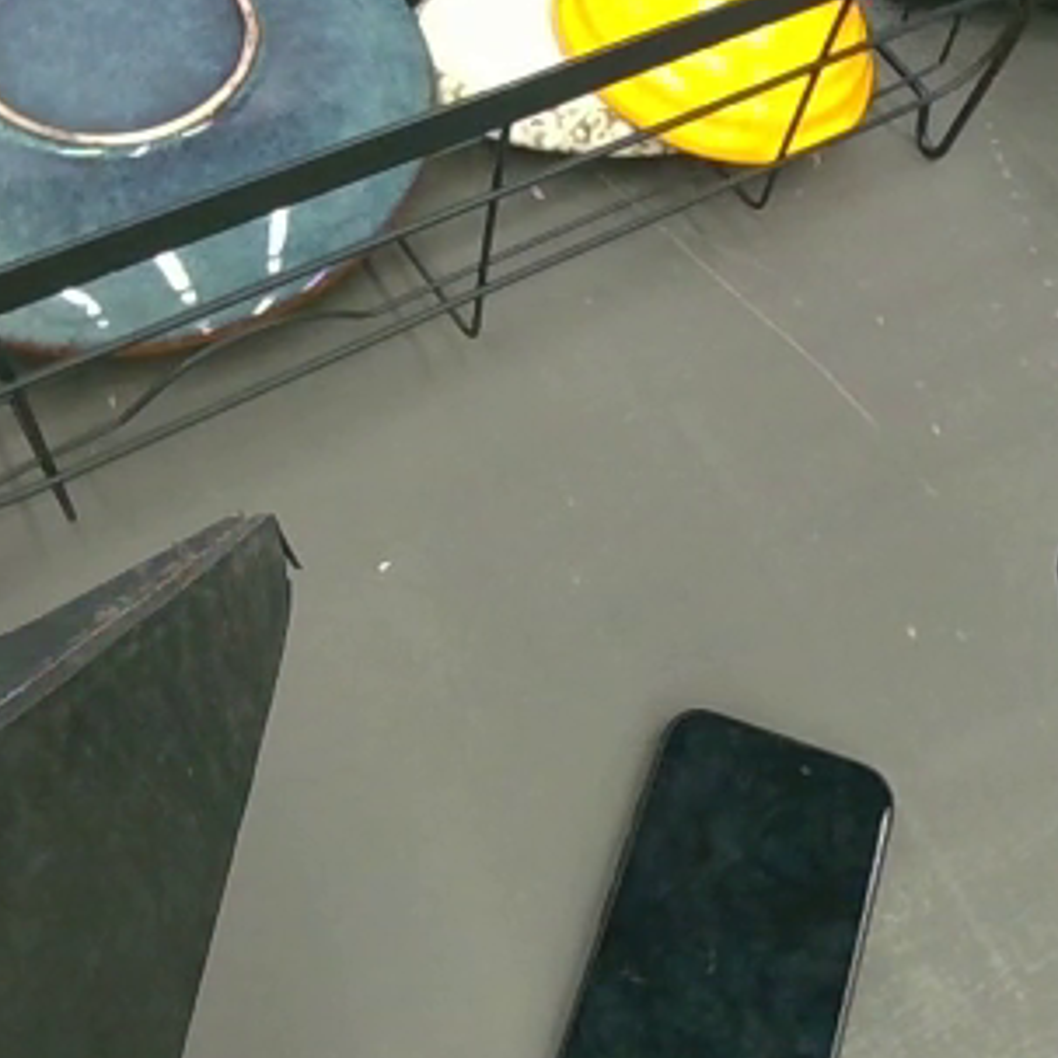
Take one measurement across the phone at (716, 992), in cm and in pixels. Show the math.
Physical size ~ 6.9 cm
Edge pixels: (594, 953), (840, 1032)
Size in pixels = sqrt((840 - 594)**2 + (1032 - 953)**2) = 258 px
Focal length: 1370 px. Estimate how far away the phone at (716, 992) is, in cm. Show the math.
Depth = focal length * physical size / size in pixels = 1370 * 6.9 / 258 = 36.6 cm
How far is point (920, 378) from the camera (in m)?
0.49
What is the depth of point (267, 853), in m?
0.38
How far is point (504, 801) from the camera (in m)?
0.39
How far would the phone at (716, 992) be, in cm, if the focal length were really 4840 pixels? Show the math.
Depth = focal length * physical size / size in pixels = 4840 * 6.9 / 258 = 129.4 cm
